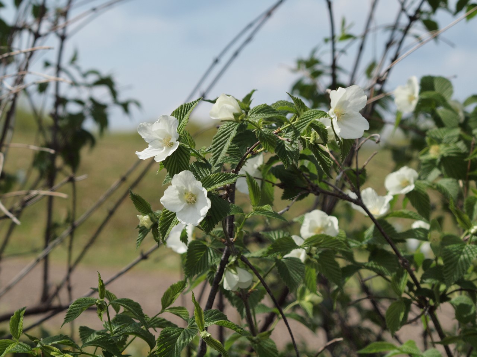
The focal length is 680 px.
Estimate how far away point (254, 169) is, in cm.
70.1
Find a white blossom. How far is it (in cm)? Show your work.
Position in the image: (186, 198)
Edge pixels: (175, 174), (198, 224)
Apparent size = √((198 − 175)² + (224 − 174)²) = 55 px
Physical size ≈ 4.3 cm
Distance = focal length × physical size ÷ apparent size = 680 × 4.3 ÷ 55 = 53.2 cm
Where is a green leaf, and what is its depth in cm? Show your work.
Position in the image: (223, 141)
Edge pixels: (212, 164), (232, 121)
Apparent size = √((232 − 212)² + (164 − 121)²) = 47 px
Physical size ≈ 4.0 cm
Distance = focal length × physical size ÷ apparent size = 680 × 4.0 ÷ 47 = 57.9 cm
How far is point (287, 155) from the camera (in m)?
0.568
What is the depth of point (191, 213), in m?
0.542
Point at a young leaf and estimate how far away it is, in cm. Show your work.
Position in the image: (198, 314)
Edge pixels: (192, 291), (202, 330)
Apparent size = √((202 − 192)² + (330 − 291)²) = 40 px
Physical size ≈ 3.3 cm
Distance = focal length × physical size ÷ apparent size = 680 × 3.3 ÷ 40 = 56.1 cm
